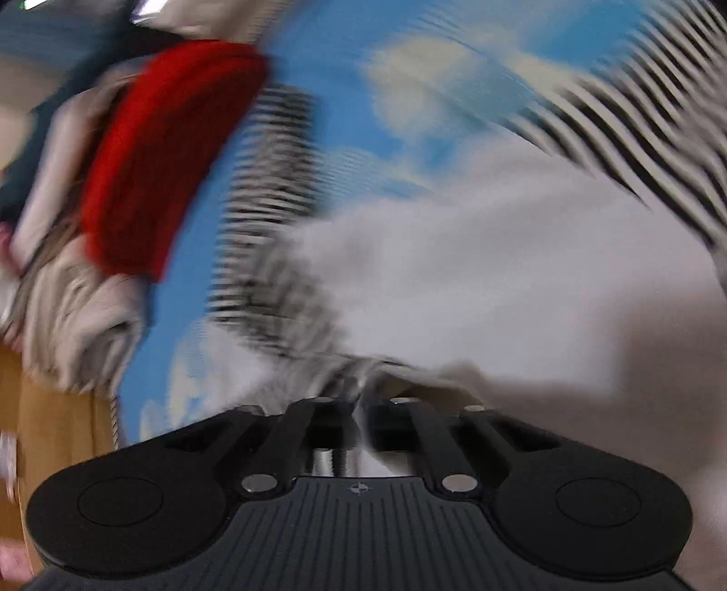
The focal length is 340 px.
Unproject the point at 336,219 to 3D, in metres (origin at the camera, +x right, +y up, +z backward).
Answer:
(-0.020, 0.066, -0.261)

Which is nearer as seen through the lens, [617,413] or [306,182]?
[617,413]

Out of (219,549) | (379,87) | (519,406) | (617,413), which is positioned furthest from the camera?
(379,87)

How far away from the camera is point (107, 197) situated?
525mm

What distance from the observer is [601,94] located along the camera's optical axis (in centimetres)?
14.3

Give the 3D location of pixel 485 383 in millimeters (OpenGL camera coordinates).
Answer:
(70, -44, -181)

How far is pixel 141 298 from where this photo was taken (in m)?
0.758

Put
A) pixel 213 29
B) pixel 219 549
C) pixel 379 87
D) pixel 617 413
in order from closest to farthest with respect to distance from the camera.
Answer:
pixel 219 549 < pixel 617 413 < pixel 379 87 < pixel 213 29

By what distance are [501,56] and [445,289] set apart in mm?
222

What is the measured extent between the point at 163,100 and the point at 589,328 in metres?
0.692

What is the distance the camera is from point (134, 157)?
19.82 inches

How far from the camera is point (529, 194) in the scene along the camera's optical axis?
0.552 ft

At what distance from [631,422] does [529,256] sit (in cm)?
10.9

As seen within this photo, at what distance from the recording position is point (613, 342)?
14.6 centimetres

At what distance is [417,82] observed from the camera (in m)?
0.280

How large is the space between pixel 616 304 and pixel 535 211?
0.227ft

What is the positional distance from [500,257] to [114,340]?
977 mm

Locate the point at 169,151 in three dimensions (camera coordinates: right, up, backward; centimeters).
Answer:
(-37.7, 30.1, -54.4)

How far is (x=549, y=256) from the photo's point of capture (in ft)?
0.544

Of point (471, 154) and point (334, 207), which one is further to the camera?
point (334, 207)

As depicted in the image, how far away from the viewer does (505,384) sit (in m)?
0.176

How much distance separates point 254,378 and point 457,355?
233mm
